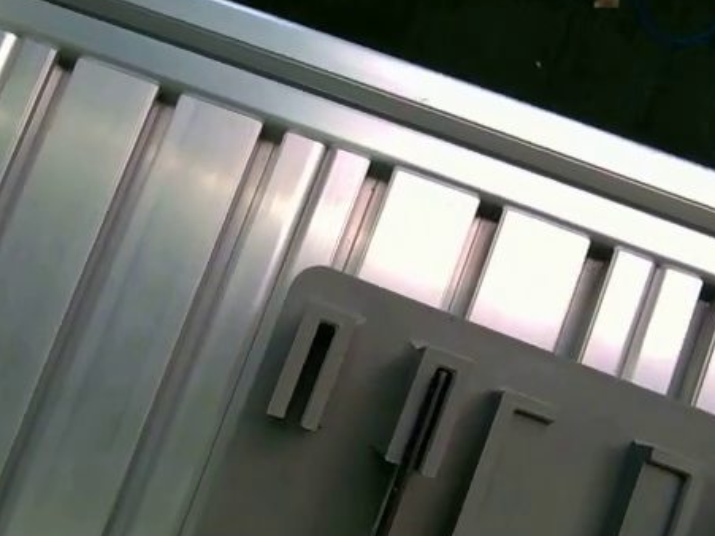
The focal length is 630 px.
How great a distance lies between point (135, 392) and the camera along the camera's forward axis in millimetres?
198

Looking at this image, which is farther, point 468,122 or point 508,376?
point 468,122

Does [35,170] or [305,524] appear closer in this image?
[305,524]

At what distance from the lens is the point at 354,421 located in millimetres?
186

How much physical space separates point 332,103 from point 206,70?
0.04 m

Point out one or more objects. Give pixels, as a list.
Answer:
- ram [412, 465]

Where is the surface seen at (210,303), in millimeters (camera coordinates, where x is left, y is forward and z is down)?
(49, 205, 12)

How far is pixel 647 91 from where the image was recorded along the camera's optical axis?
1.15 m

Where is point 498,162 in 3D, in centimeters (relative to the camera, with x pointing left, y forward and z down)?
(-4.8, 22.3, -3.5)

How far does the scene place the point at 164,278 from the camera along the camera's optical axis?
205mm

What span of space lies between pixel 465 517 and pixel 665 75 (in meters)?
1.17

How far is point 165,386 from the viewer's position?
7.86 inches

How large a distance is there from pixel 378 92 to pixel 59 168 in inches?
4.36

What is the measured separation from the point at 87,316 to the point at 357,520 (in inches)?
4.28

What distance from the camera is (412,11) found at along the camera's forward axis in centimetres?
112.0

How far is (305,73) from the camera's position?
0.22 meters

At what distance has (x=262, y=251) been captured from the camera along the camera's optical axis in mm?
209
